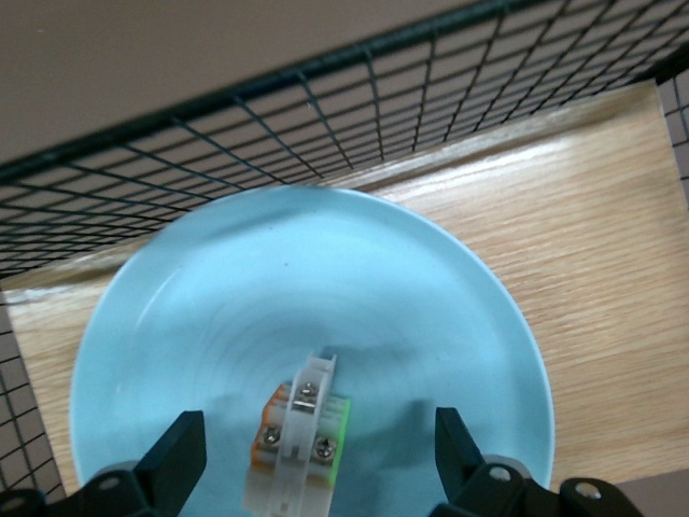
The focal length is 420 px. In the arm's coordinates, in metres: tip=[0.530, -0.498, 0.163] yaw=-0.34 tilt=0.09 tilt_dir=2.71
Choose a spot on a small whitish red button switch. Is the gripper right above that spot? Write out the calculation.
Small whitish red button switch: pixel (299, 436)
Spot straight below the gripper: (321, 421)
Gap right in the picture: about -0.005 m
Gap up in the picture: about 0.002 m
Picture right, in the arm's axes = (cos(yaw), sin(yaw)) = (cos(-0.34), sin(-0.34)) = (0.943, -0.333)
Picture up, in the arm's axes = (-sin(yaw), cos(yaw)) = (0.333, 0.943)
Move = gap right * picture right + gap up * picture up = -0.005 * (0.943, -0.333) + 0.002 * (0.333, 0.943) = (-0.004, 0.004) m
New position = tip + move = (0.530, -0.498) + (-0.004, 0.004) = (0.526, -0.494) m
Distance to move = sqrt((-0.004)^2 + 0.004^2) = 0.006 m
Lined up (within 0.02 m)? 0.006 < 0.02, so yes
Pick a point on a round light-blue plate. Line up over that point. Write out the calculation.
Round light-blue plate: pixel (324, 292)
Spot straight below the gripper: (321, 421)
Gap right in the picture: about -0.001 m
Gap up in the picture: about 0.047 m
Picture right, in the arm's axes = (cos(yaw), sin(yaw)) = (cos(-0.34), sin(-0.34)) = (0.943, -0.333)
Picture up, in the arm's axes = (-sin(yaw), cos(yaw)) = (0.333, 0.943)
Move = gap right * picture right + gap up * picture up = -0.001 * (0.943, -0.333) + 0.047 * (0.333, 0.943) = (0.015, 0.045) m
New position = tip + move = (0.530, -0.498) + (0.015, 0.045) = (0.545, -0.453) m
Distance to move = sqrt(0.015^2 + 0.045^2) = 0.047 m
Lined up before the move (within 0.02 m)? 0.047 >= 0.02, so no
